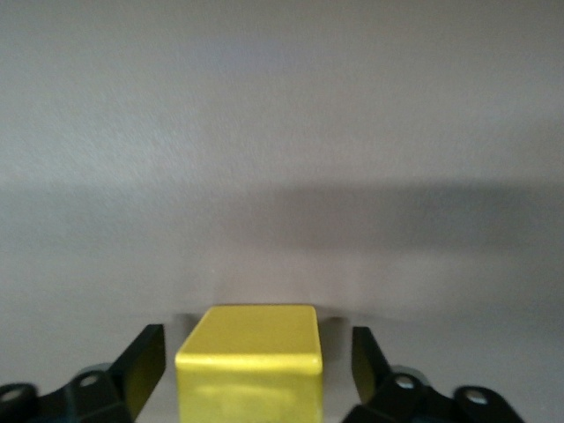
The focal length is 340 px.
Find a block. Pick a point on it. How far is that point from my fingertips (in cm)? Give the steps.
Where the fingertips would meet: pixel (261, 337), depth ≈ 16.4 cm
Block: pixel (249, 365), depth ≈ 11.2 cm
Forward = object depth − fingertip depth = 11.2 − 16.4 = -5.2 cm
Right of the fingertips ≈ -0.1 cm
Down from the fingertips ≈ -0.9 cm
Straight-line distance = √(forward² + right² + down²) = √((-5.2)² + (-0.1)² + (-0.9)²) = 5.3 cm
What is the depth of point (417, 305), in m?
0.155
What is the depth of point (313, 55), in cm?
14.6
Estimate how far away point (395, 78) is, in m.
0.146
